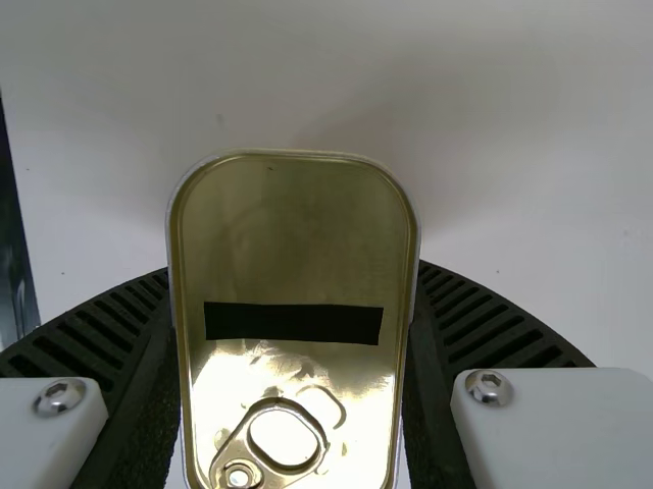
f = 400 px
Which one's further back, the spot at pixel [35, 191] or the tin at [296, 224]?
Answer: the spot at pixel [35, 191]
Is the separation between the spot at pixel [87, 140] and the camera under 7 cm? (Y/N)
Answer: N
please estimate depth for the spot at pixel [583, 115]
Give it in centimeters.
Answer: ~14.6 cm
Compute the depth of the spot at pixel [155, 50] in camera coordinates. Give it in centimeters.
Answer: ~14.3 cm
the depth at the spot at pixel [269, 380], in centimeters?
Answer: ~9.4 cm
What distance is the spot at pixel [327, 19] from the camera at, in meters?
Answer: ~0.140 m
